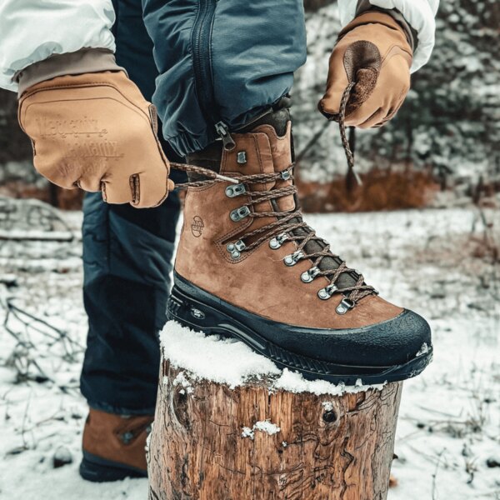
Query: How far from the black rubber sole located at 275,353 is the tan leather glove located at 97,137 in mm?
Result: roughly 304 mm
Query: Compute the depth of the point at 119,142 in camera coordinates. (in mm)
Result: roughly 797 mm
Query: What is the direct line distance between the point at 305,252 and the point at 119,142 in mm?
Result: roughly 250 mm
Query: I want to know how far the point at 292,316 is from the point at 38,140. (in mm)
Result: roughly 330 mm
